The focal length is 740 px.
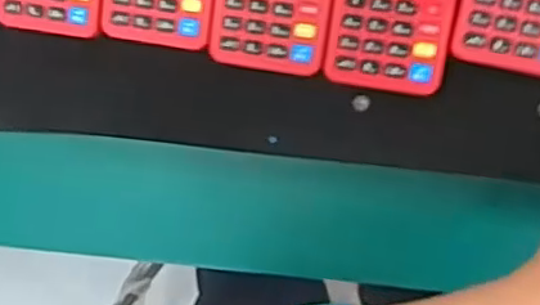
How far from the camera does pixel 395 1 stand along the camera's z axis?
1.255 ft

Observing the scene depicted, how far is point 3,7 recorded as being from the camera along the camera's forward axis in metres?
0.412

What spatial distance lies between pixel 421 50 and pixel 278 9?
7.8 cm

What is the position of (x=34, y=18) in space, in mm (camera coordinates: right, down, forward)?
(-133, -75, 413)

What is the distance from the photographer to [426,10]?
0.381 m

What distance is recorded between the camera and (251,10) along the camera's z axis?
394 mm

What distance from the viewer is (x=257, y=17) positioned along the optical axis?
1.294 ft

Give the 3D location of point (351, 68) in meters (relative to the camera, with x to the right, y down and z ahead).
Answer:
(0.043, -0.045, 0.397)

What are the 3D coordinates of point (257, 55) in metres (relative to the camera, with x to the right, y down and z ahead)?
(-0.007, -0.052, 0.401)

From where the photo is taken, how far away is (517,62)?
38.5 cm

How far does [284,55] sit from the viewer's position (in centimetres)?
39.9

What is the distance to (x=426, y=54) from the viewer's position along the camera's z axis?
388 millimetres

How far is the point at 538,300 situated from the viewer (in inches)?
13.12
